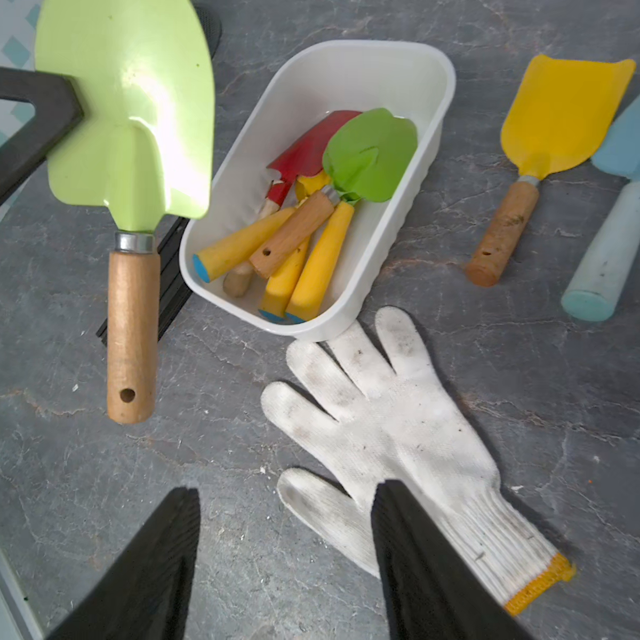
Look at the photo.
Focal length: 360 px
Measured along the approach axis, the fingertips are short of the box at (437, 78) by 10.6 inches.
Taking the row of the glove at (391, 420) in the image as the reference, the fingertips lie below it.
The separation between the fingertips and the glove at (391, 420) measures 7.2 inches.
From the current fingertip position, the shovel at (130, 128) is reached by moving 2.7 inches to the left, 3.3 inches up and 4.3 inches forward.
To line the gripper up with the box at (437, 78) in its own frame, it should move 4.6 inches to the right and 4.5 inches up.
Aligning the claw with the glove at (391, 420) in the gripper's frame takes 3.0 inches to the right and 3.8 inches down.
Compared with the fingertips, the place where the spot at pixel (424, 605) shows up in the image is lower.
